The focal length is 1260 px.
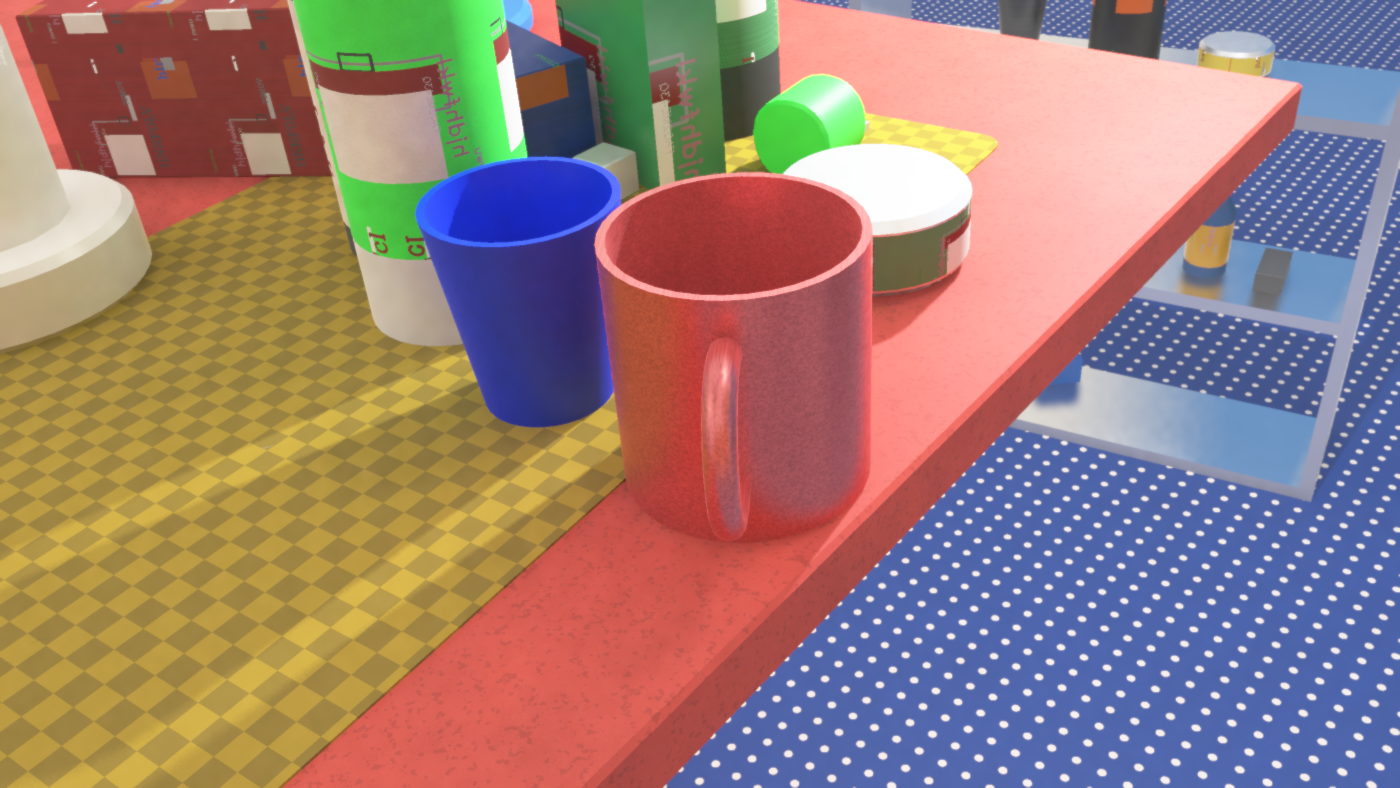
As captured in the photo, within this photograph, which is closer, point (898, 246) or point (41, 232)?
point (898, 246)

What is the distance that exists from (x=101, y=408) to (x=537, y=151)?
0.23m

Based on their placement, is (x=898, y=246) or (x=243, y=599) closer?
(x=243, y=599)

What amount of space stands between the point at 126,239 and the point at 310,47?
166mm

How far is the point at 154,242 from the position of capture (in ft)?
2.03

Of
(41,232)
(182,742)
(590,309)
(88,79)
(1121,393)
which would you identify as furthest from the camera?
(1121,393)

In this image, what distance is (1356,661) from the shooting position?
1424 millimetres

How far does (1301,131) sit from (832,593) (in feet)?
8.43

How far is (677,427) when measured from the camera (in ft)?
1.26

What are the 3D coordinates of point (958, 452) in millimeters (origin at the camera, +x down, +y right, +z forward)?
(21, 94, 460)

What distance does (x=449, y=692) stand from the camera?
36.1 centimetres

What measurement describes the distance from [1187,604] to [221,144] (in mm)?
1253

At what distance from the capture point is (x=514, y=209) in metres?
0.47

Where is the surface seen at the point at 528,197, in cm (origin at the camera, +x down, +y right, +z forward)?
(-7.4, -6.4, 47.4)

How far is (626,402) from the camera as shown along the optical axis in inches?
15.72

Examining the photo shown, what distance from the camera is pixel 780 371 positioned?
0.37 metres

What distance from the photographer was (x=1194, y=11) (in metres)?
3.25

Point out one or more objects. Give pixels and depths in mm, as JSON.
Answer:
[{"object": "box", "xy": [176, 87], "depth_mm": 653}, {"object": "charger", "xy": [808, 122], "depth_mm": 598}]
